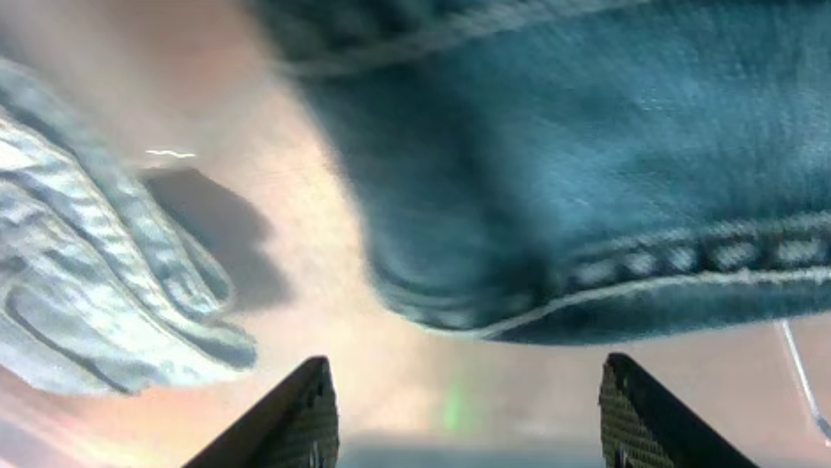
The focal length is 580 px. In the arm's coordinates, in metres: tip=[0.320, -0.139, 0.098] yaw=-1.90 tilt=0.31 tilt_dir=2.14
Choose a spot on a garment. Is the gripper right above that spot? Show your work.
Garment: pixel (661, 73)
Going straight down, the gripper lands at: (538, 78)
Offset right in the picture ≈ 0.034 m
Offset up in the picture ≈ 0.005 m
Picture right, in the arm's axes = (cos(yaw), sin(yaw)) = (cos(-1.90), sin(-1.90)) = (-0.323, -0.946)
Picture up, in the arm's axes = (-sin(yaw), cos(yaw)) = (0.946, -0.323)
Move = offset right × picture right + offset up × picture up = 0.034 × (-0.323, -0.946) + 0.005 × (0.946, -0.323) = (-0.006, -0.034) m
New position = tip + move = (0.320, -0.139) + (-0.006, -0.034) = (0.314, -0.173) m
Distance to move = √((-0.006)² + (-0.034)²) = 0.035 m
Lined up (within 0.02 m)? 0.035 ≥ 0.02, so no
